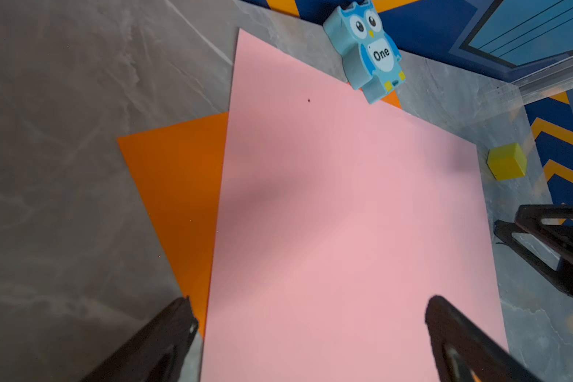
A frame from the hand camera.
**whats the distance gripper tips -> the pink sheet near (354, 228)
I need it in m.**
Around 0.078 m, I'd say.

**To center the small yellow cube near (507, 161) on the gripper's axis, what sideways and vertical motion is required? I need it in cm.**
The gripper should go 23.8 cm to the right and 3.7 cm down.

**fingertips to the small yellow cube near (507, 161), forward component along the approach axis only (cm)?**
Around 20.7 cm forward.

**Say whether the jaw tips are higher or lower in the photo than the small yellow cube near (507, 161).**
In the photo, the jaw tips appear lower than the small yellow cube near (507, 161).

